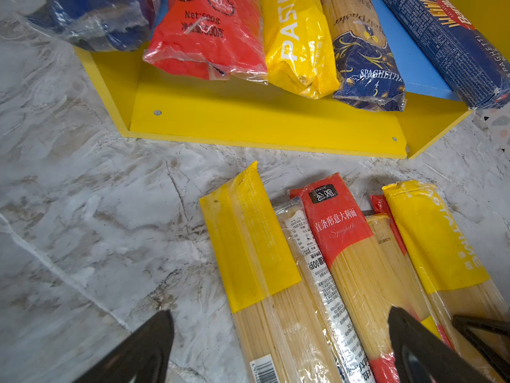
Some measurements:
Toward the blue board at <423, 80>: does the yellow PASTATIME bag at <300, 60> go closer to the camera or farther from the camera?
Farther

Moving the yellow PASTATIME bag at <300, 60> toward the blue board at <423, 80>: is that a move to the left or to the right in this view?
Right

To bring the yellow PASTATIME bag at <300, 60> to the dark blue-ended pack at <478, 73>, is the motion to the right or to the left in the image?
Right

